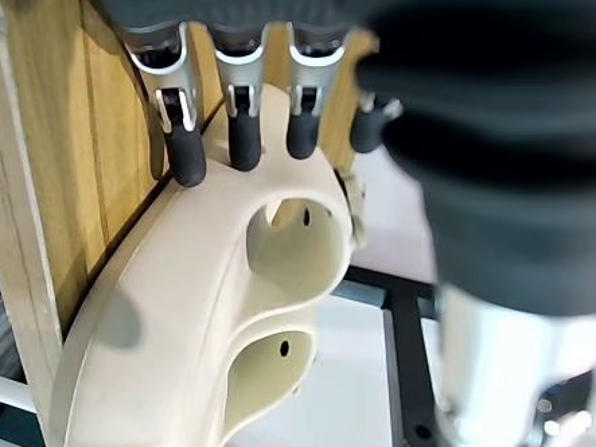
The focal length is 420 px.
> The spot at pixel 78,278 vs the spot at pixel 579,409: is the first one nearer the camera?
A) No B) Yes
A) No
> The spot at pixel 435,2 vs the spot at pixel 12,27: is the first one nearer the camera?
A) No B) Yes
B) Yes
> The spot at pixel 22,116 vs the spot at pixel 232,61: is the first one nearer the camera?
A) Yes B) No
A) Yes
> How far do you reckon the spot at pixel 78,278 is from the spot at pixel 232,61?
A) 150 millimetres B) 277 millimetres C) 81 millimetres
C) 81 millimetres
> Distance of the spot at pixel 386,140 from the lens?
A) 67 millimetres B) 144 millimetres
A) 67 millimetres
